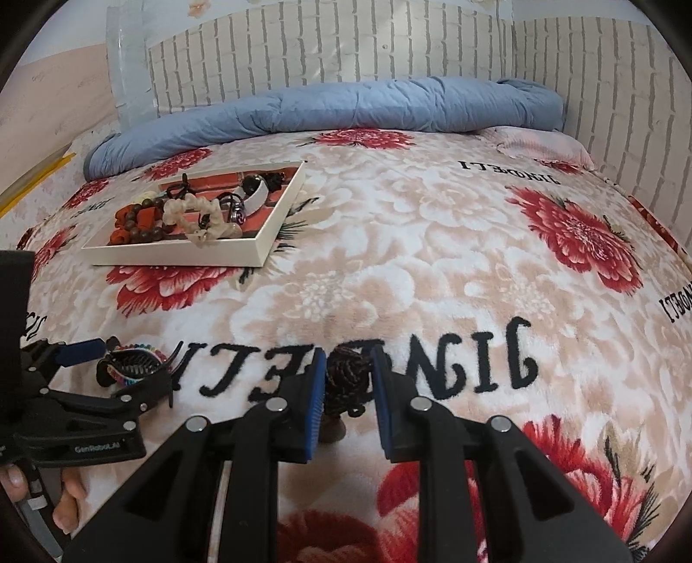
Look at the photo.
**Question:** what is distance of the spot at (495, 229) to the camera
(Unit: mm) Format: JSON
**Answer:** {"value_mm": 290}

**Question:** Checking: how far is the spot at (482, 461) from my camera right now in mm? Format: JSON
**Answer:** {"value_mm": 59}

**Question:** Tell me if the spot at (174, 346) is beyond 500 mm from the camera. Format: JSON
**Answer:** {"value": false}

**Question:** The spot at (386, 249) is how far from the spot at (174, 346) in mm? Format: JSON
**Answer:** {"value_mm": 218}

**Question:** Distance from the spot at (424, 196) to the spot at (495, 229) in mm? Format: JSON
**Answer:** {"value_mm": 110}

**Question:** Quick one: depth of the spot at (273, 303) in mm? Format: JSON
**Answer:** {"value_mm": 223}

